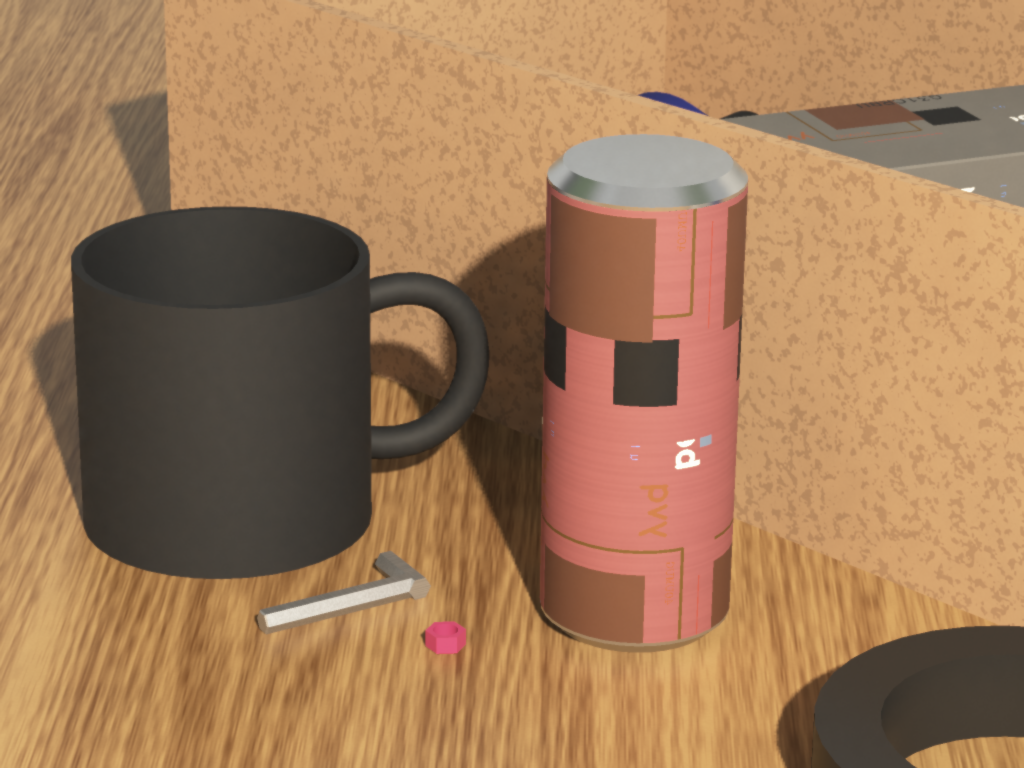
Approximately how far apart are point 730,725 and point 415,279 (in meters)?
0.176

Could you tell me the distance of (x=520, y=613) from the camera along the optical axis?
2.756ft

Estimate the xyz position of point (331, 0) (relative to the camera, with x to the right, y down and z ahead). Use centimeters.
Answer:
(-6.5, -13.8, 107.7)

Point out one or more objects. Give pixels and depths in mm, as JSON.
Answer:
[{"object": "hex key", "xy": [350, 597], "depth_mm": 836}, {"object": "mug", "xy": [242, 387], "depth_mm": 836}]

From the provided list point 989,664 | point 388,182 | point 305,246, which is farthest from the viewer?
point 388,182

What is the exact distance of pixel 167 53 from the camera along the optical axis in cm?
103.6

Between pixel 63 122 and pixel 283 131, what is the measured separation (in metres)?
0.275

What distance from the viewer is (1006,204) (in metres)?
0.802

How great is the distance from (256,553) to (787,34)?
0.406 meters

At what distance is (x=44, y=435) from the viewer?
3.121ft

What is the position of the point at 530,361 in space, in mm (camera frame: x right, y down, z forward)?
(6, -7, 946)

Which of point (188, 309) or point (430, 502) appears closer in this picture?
point (188, 309)

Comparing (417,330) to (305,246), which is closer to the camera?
(305,246)

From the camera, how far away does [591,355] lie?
78.6 centimetres

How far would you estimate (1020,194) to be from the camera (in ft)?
3.232

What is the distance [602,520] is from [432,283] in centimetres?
11.3

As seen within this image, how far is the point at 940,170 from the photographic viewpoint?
97.0cm

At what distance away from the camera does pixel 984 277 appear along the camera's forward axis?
807mm
